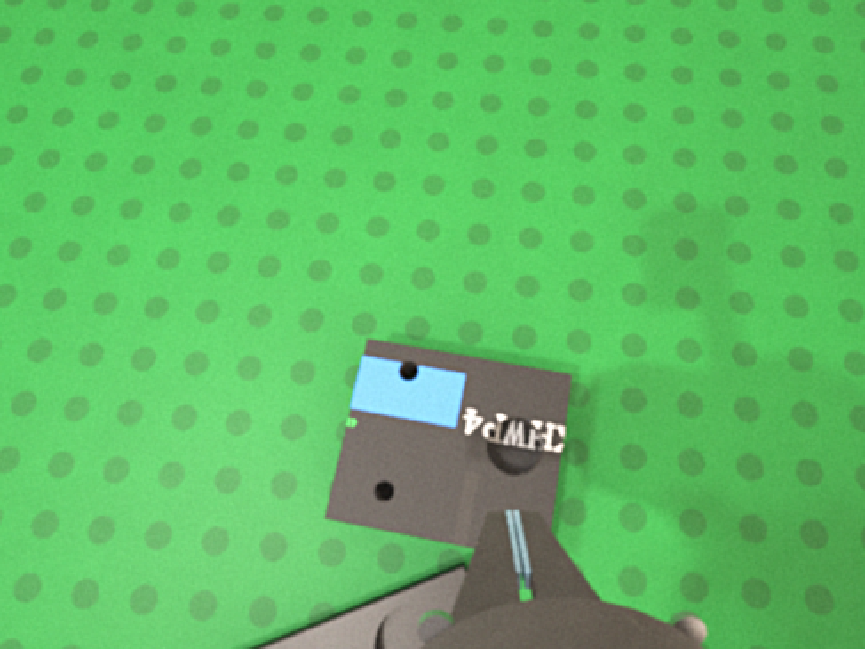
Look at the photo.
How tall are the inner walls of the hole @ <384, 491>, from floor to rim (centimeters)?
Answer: 1.6 cm
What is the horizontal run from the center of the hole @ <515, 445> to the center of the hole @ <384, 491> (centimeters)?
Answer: 6.3 cm
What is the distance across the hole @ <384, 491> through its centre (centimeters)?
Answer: 0.9 cm
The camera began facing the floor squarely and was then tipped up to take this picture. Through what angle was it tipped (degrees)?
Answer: 17 degrees
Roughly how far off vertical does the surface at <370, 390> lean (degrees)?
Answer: 90 degrees
